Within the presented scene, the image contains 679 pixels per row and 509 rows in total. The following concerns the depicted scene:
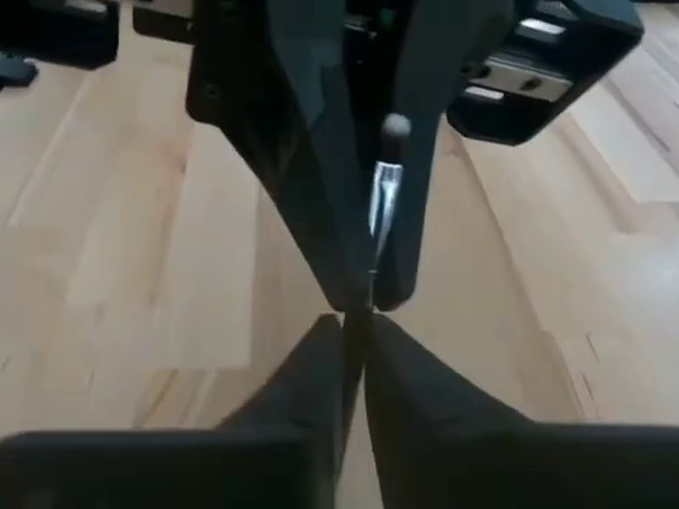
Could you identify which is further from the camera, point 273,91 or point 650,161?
point 650,161

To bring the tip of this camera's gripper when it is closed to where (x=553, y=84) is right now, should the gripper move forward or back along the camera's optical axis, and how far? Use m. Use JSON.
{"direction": "forward", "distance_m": 0.045}

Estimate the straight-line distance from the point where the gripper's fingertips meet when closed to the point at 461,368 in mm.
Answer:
117

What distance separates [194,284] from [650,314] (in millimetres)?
228

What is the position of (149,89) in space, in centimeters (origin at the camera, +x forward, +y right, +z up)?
(33.6, -14.4, 12.4)

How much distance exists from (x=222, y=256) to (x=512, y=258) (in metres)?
0.156

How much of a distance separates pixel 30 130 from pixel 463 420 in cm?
34.1

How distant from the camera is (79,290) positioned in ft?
0.714

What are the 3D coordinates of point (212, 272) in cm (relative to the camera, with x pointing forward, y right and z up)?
(23.2, -6.5, -0.9)

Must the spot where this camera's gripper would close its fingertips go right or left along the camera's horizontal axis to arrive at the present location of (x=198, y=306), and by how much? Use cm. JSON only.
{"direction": "left", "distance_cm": 7.1}

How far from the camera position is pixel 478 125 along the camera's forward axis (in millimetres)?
179

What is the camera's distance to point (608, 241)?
0.886ft

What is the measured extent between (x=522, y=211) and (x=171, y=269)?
0.668 feet

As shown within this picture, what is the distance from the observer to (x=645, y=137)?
34.1 cm

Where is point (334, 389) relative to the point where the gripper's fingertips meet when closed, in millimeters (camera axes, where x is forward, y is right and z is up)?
(-41, -3, -1)

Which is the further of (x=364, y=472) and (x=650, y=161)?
(x=650, y=161)

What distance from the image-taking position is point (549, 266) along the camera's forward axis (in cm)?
25.3

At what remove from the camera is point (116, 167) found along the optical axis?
0.278 meters

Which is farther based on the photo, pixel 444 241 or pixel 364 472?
pixel 444 241

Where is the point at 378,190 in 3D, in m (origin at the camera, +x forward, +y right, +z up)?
(0.103, 0.008, 0.014)

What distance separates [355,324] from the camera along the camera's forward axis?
0.321 ft

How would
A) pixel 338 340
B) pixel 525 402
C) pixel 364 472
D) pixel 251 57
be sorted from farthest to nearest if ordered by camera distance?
pixel 525 402
pixel 364 472
pixel 251 57
pixel 338 340

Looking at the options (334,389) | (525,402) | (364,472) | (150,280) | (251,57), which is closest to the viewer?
(334,389)

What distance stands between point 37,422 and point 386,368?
0.170m

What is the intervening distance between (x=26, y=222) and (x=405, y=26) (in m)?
0.236

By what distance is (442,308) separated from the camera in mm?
230

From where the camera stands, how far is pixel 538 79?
6.04 inches
